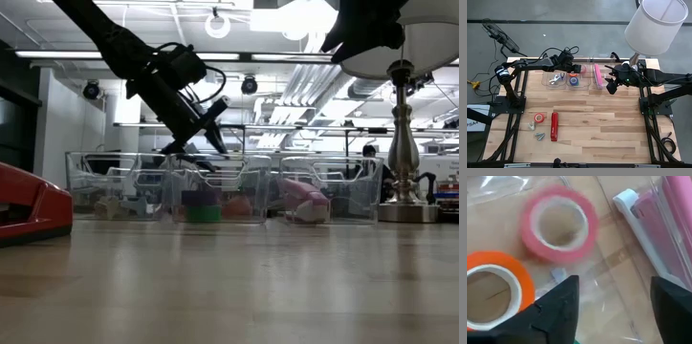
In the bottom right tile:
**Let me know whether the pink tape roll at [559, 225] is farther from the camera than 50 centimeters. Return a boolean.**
false

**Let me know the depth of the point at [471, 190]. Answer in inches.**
about 7.2 inches

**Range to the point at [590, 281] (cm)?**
about 22.3 centimeters

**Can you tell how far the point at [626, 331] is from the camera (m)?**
about 0.235 meters

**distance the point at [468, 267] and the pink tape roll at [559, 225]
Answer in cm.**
about 9.4 centimeters

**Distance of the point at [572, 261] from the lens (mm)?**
about 216 millimeters

